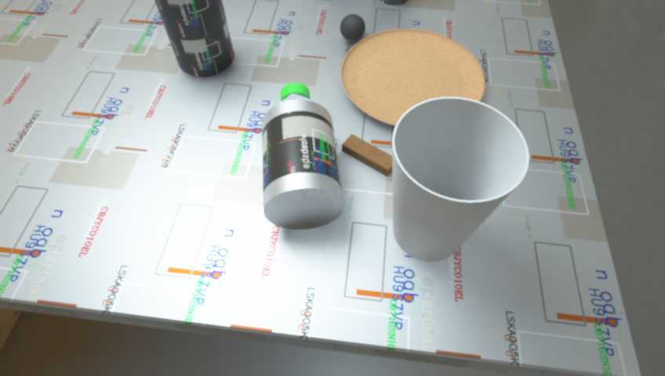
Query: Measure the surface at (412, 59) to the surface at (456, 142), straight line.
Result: 20 centimetres
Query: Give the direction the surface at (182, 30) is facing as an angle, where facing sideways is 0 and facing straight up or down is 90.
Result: 0 degrees
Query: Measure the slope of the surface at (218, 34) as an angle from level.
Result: 90 degrees
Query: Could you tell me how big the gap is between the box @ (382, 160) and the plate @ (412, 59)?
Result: 3 centimetres
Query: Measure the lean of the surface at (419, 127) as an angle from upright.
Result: 7 degrees
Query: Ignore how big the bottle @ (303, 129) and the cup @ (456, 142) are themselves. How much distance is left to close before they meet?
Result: 4 centimetres
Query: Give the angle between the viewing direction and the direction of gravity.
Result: 33 degrees
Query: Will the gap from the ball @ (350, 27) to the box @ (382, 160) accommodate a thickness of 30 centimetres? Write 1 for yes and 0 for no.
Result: 0
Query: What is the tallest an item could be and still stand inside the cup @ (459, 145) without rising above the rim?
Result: 12 centimetres
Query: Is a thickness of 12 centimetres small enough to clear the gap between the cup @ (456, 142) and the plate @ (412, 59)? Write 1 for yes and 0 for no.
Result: 0
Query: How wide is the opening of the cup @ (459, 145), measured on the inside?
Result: 9 centimetres
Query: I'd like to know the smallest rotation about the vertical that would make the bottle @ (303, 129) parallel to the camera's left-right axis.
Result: 84 degrees
